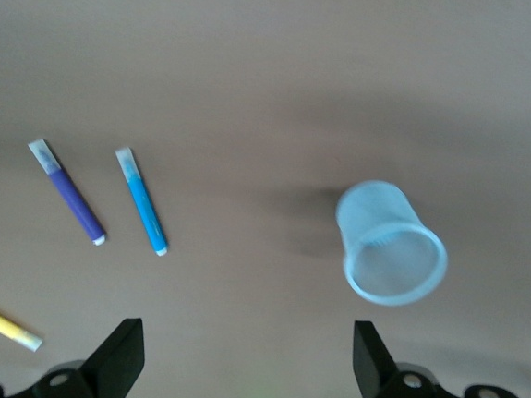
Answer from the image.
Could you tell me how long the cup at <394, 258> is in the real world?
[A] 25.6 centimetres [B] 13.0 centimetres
B
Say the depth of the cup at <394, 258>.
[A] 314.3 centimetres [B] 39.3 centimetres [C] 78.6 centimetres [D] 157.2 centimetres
B
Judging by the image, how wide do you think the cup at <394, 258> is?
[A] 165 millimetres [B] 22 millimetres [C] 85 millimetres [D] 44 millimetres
C
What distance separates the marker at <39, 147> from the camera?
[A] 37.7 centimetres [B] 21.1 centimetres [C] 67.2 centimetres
A
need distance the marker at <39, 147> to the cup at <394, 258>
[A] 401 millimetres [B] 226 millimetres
A
